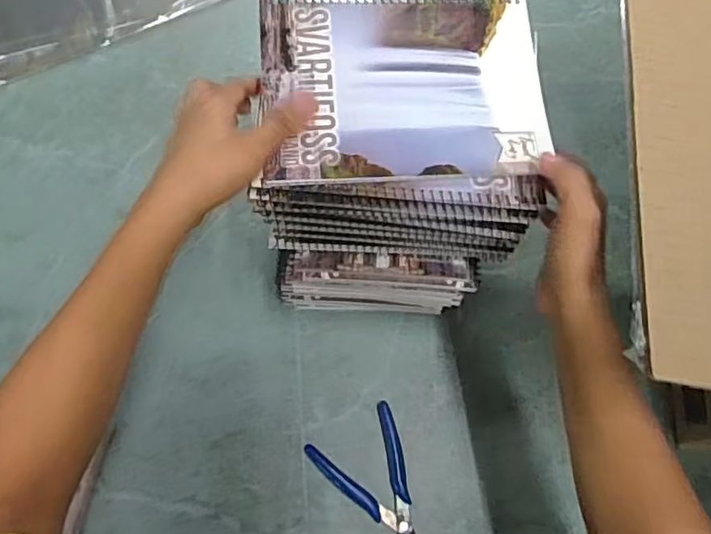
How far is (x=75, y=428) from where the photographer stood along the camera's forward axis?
348 millimetres

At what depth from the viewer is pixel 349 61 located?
16.39 inches

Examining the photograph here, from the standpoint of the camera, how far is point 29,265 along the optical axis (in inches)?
23.98

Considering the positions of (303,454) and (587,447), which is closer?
(587,447)

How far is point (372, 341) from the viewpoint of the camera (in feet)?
1.98

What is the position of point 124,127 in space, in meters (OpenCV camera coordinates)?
(-0.259, -0.157, 0.660)

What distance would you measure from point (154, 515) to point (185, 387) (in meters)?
0.12

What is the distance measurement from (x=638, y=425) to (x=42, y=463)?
0.35 meters

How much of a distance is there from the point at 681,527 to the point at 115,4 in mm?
777

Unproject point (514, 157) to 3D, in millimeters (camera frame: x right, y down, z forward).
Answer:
(110, -76, 404)

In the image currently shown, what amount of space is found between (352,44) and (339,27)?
0.02 m

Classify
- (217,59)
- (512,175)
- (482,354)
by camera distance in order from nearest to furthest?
(512,175)
(482,354)
(217,59)

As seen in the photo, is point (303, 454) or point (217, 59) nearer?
point (303, 454)

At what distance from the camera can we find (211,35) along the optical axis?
27.67 inches

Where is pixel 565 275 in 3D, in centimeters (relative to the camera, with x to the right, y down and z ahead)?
(13.4, 0.5, 37.5)

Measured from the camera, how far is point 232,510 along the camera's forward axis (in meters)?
0.55

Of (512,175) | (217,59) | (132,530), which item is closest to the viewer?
(512,175)

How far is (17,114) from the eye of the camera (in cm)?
66.4

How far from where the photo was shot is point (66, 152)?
64.9 centimetres

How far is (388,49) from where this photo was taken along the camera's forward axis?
1.386 ft

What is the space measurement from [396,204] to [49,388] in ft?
0.80

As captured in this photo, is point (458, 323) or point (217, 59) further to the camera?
point (217, 59)

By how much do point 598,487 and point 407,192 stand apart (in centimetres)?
22.6
